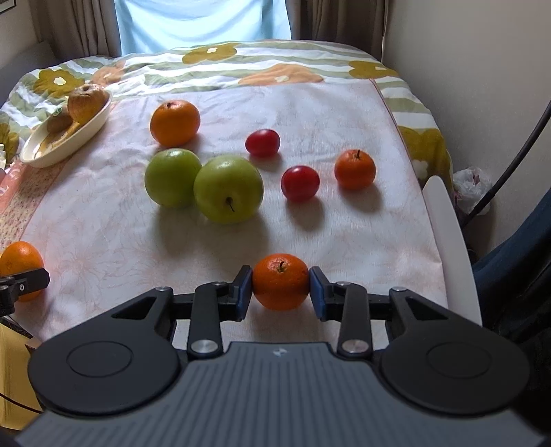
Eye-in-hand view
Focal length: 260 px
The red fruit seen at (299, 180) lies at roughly 210 mm from the camera.
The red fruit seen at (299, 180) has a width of 32 mm.
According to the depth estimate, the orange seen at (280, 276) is 129 mm from the camera.
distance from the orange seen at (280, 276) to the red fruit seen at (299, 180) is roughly 102 mm
